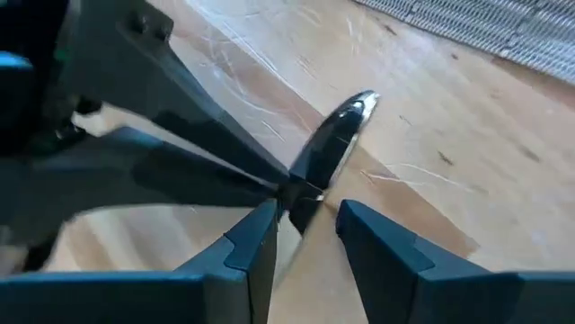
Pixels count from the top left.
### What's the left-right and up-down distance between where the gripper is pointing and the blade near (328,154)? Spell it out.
right: zero inches and up: one inch

